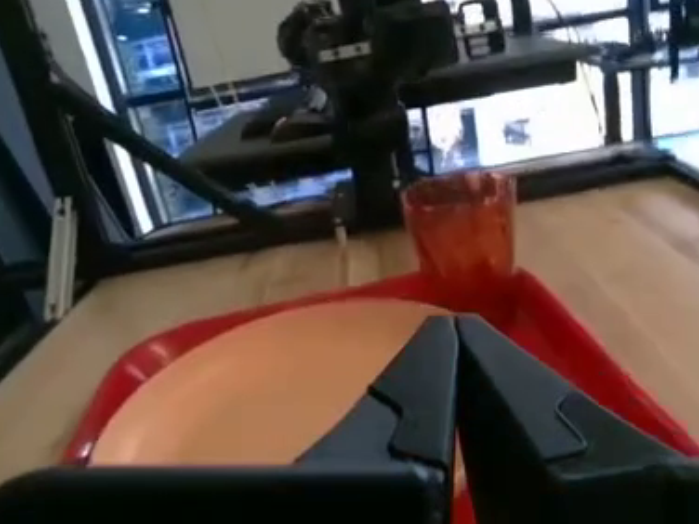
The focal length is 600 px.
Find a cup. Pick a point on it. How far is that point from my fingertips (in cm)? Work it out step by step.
Where the fingertips would meet: at (457, 339), depth ≈ 10.9 cm
Cup: at (450, 225), depth ≈ 44.0 cm
Forward = object depth - fingertip depth = 44.0 - 10.9 = 33.1 cm
Right of the fingertips ≈ 2.7 cm
Down from the fingertips ≈ -2.7 cm
Distance = sqrt(forward^2 + right^2 + down^2) = sqrt(33.1^2 + 2.7^2 + (-2.7)^2) = 33.3 cm
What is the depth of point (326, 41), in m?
0.526
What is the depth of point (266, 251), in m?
0.757
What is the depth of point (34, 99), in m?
0.681
